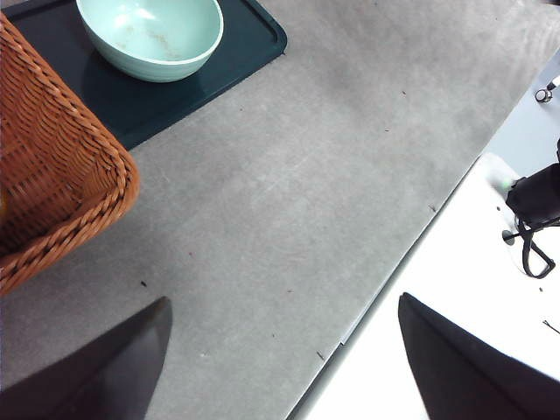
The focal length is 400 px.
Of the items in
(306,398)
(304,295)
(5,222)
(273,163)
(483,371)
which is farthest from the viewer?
(273,163)

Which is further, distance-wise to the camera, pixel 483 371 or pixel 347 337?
pixel 347 337

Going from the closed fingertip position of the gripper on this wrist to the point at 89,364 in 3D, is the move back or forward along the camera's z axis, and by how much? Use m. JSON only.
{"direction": "back", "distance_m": 0.040}

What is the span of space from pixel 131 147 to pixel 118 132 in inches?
0.66

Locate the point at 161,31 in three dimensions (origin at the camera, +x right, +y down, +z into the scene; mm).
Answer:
(-125, -180, 400)

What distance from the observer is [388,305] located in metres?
0.38

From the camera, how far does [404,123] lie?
492mm

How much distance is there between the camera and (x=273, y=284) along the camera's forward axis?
350 millimetres

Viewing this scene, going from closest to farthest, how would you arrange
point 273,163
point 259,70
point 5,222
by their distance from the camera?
1. point 5,222
2. point 273,163
3. point 259,70

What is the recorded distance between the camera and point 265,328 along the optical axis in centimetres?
33.3

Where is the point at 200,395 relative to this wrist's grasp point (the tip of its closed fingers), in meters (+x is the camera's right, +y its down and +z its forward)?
(-0.065, 0.108, 0.174)

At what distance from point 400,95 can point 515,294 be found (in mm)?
272

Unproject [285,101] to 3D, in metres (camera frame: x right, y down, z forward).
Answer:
(-0.001, -0.120, 0.434)

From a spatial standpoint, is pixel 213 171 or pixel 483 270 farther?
pixel 483 270

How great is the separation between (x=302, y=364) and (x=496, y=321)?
0.748 ft

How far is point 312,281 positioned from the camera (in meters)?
0.36

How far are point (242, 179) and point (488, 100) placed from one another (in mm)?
409

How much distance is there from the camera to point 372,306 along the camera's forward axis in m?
0.38

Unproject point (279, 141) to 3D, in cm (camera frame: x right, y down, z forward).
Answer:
(-0.7, -7.2, 41.0)

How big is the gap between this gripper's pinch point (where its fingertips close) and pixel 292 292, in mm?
235

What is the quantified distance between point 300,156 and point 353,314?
0.546 feet

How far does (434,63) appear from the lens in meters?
0.56

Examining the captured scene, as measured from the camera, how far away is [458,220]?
0.46 m

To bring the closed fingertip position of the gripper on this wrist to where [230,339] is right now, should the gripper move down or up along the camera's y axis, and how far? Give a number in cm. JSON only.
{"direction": "down", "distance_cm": 7.4}

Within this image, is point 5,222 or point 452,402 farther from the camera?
point 5,222

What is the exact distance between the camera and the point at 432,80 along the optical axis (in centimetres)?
54.5

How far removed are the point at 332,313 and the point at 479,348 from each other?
280 mm
